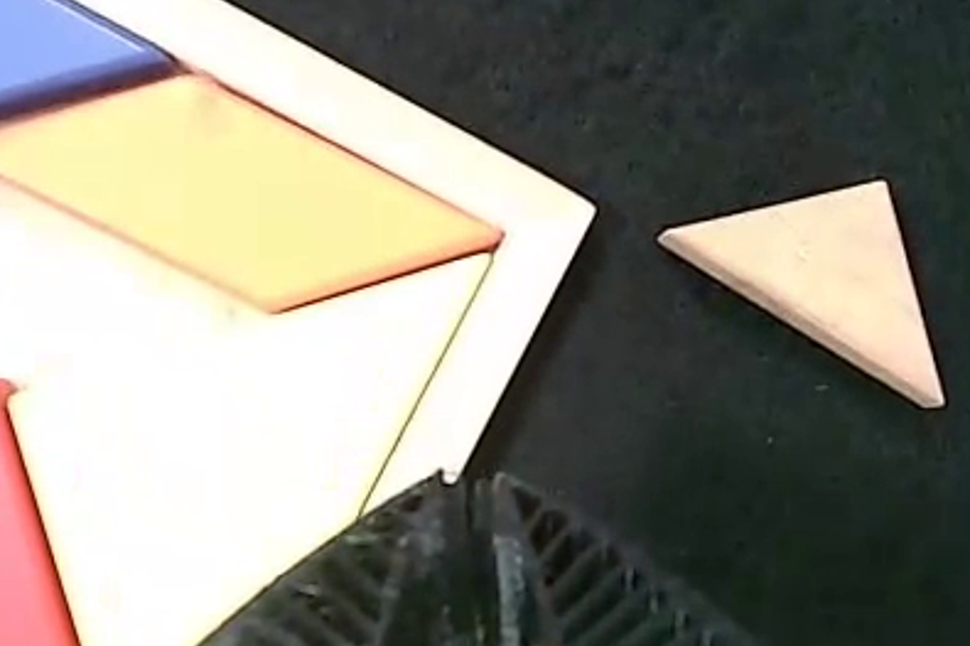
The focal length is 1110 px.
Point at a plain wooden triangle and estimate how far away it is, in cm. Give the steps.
Location: (821, 281)
Edge pixels: (796, 328), (885, 184)
Apparent size = sqrt((885 - 796)^2 + (328 - 184)^2) = 169 px
Real size: about 2.6 cm
Depth = focal length * real size / apparent size = 1110 * 2.6 / 169 = 17.1 cm
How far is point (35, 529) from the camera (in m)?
0.157
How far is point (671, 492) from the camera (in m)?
0.170
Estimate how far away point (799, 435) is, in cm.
17.2
